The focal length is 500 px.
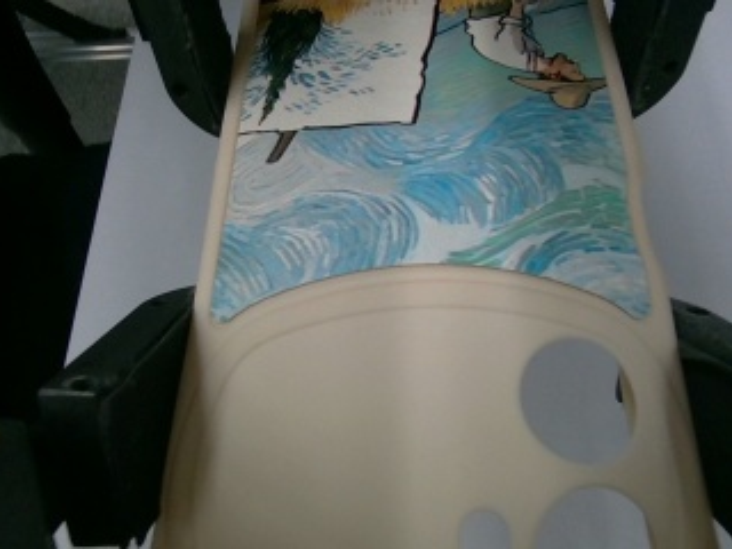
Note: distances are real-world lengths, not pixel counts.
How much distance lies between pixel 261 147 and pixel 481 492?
0.062 meters

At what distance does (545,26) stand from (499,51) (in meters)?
0.010

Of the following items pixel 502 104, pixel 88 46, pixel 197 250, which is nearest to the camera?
pixel 502 104

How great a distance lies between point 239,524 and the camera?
0.208 feet

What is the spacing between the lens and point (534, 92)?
0.082 metres

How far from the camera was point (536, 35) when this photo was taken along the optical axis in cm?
8.7

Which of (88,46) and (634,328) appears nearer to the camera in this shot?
(634,328)

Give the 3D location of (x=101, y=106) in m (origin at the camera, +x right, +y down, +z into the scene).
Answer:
(-0.595, -0.379, 1.114)

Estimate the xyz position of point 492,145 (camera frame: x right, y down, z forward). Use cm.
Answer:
(2.0, -2.0, 7.9)

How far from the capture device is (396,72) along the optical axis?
8.7 cm

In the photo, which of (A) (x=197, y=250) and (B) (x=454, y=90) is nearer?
(B) (x=454, y=90)

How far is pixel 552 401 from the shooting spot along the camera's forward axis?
0.193m

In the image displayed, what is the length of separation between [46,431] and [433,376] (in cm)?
4.7

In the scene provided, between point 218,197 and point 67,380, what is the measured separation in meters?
0.035

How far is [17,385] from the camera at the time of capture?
278 millimetres

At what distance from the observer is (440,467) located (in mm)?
63

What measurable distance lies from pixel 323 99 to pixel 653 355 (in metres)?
0.065

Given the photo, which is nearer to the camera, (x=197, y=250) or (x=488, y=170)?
(x=488, y=170)

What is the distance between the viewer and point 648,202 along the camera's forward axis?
0.224 metres

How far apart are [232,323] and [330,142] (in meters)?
0.034

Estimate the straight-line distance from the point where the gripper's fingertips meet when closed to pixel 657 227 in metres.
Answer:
0.163

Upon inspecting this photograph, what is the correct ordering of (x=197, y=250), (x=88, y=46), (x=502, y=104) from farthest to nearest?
(x=88, y=46) > (x=197, y=250) > (x=502, y=104)

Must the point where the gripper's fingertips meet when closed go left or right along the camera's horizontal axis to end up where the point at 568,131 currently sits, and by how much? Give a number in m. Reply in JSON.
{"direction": "right", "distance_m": 0.023}

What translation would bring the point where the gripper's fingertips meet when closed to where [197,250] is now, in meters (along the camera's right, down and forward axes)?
(-0.086, -0.017, 0.113)

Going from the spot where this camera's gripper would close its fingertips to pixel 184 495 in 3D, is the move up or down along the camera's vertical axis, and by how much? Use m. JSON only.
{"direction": "down", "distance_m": 0.023}

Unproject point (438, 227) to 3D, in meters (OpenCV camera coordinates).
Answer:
(0.011, -0.007, 0.074)

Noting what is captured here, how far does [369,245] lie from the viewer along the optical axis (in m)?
0.074
